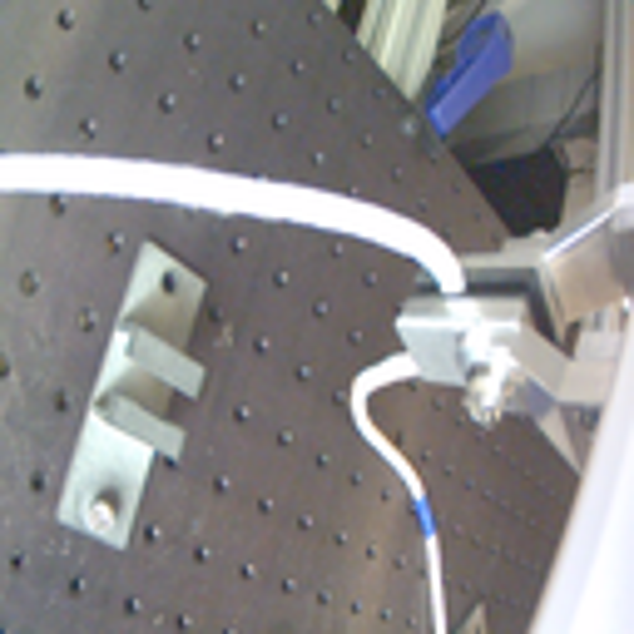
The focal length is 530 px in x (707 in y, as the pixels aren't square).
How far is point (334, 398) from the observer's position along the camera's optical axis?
0.262 metres

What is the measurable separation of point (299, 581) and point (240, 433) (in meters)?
0.067

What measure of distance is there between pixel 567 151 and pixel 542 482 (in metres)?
0.892

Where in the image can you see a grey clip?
(136, 398)

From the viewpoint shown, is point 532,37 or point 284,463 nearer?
point 284,463

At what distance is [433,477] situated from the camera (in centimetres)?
30.4

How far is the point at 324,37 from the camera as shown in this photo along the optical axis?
0.252 meters

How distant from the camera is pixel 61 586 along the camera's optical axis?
0.580 feet

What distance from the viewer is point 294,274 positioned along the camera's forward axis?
0.795 ft

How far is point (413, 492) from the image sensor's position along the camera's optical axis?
28.5 centimetres

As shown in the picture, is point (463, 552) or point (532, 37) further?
point (532, 37)

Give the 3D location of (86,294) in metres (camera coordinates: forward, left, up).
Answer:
(0.184, 0.084, 0.007)

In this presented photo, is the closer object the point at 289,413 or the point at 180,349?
the point at 180,349

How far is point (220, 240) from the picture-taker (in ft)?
0.718

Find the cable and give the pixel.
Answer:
(250, 205)

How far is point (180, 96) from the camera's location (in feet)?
0.677

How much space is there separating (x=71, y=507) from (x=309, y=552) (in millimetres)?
117

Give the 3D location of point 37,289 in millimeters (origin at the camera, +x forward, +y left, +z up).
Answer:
(173, 100, 8)
